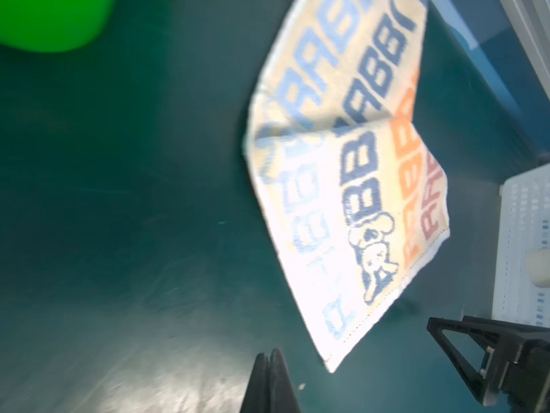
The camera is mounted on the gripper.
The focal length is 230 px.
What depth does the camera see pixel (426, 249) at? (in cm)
28.5 cm
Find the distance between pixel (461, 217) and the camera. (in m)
0.346 m
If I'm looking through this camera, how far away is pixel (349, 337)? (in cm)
22.1 cm
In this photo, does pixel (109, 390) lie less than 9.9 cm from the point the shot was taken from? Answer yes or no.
no
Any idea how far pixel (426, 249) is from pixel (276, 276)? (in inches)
8.3 in
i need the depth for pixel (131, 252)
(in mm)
133 mm
